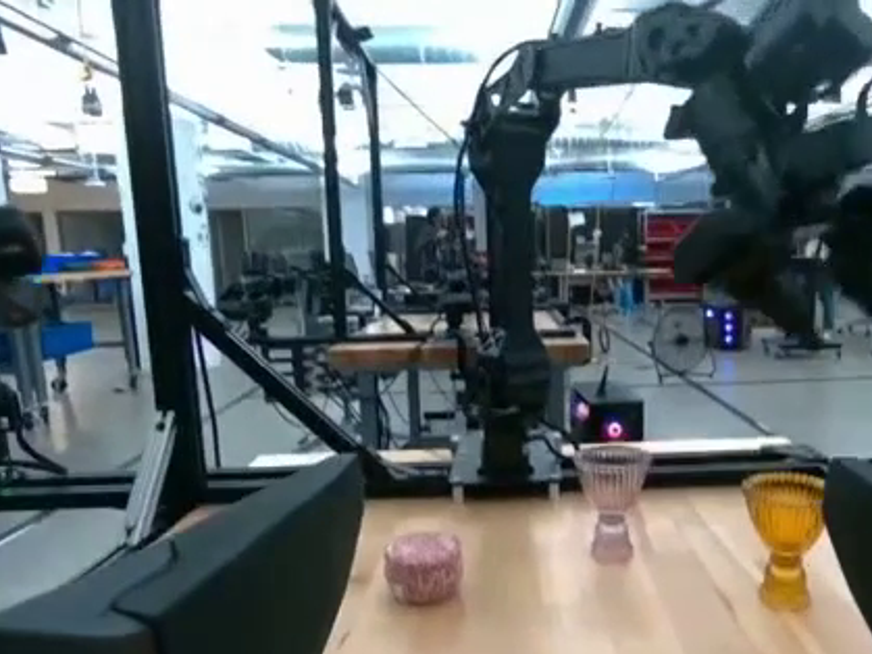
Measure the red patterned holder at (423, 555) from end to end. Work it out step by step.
Physical size ≈ 6.0 cm
Edge pixels: (386, 569), (463, 569)
Size in pixels = 463 - 386 = 77 px
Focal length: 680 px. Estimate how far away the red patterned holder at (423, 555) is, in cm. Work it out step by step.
Distance from the camera = focal length · physical size / size in pixels = 680 · 6.0 / 77 = 53.0 cm
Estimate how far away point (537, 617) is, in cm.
51.0
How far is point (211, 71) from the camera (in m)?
4.714
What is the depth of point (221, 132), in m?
4.753
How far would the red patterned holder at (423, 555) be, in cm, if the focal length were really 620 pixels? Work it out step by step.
Distance from the camera = focal length · physical size / size in pixels = 620 · 6.0 / 77 = 48.3 cm
